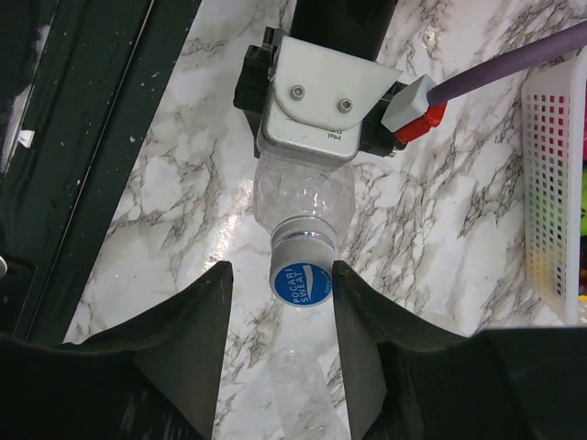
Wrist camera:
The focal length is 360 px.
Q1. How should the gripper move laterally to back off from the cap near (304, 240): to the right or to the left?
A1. left

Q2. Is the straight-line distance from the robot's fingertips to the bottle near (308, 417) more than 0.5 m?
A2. nope

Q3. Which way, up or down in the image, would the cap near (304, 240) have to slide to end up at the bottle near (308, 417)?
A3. down

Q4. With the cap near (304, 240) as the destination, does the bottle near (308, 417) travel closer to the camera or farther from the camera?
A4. closer

